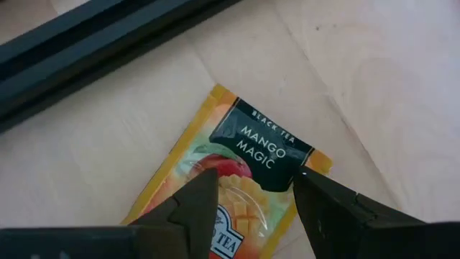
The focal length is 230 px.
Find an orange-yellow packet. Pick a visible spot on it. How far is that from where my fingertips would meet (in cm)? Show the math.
Where the fingertips would meet: at (253, 172), depth ≈ 11.0 cm
Orange-yellow packet: at (232, 141), depth ≈ 10.6 cm
Ahead = object depth - fingertip depth = 10.6 - 11.0 = -0.4 cm
Right of the fingertips ≈ -1.0 cm
Down from the fingertips ≈ -1.5 cm
Straight-line distance = sqrt(ahead^2 + right^2 + down^2) = sqrt((-0.4)^2 + (-1.0)^2 + (-1.5)^2) = 1.8 cm
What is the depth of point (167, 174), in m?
0.11
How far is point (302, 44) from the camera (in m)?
0.12
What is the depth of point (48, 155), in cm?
10.7
